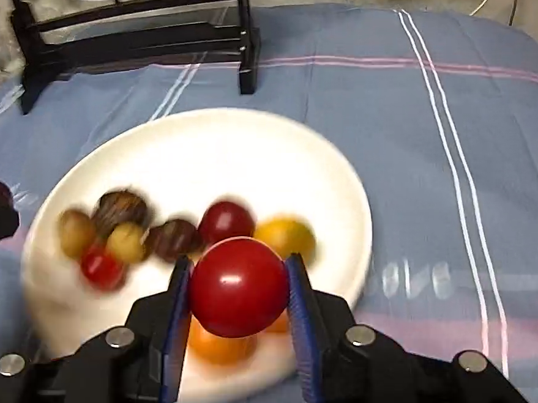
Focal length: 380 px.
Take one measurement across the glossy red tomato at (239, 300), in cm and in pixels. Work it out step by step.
True size ≈ 3.1 cm
Edge pixels: (236, 236), (241, 338)
Size in the image = √((241 - 236)² + (338 - 236)²) = 102 px
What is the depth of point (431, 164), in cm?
29.2
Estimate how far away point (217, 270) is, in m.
0.105
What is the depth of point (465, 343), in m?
0.182
